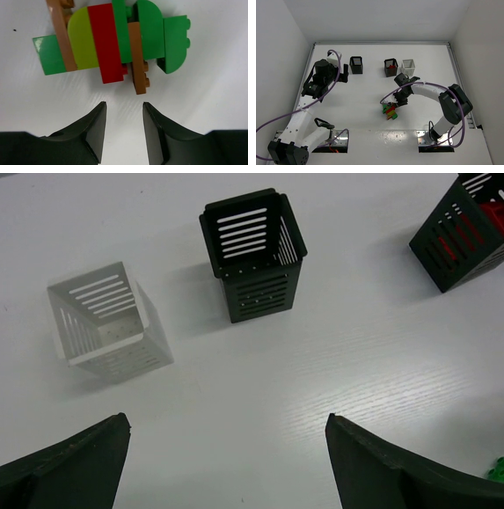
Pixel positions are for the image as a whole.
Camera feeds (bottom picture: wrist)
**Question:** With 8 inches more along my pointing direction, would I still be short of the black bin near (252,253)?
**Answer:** Yep

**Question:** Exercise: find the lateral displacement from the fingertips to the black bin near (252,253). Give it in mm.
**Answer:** 21 millimeters right

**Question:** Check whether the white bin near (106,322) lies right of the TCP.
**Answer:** Nope

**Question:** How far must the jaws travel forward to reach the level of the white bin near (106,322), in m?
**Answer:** 0.236 meters

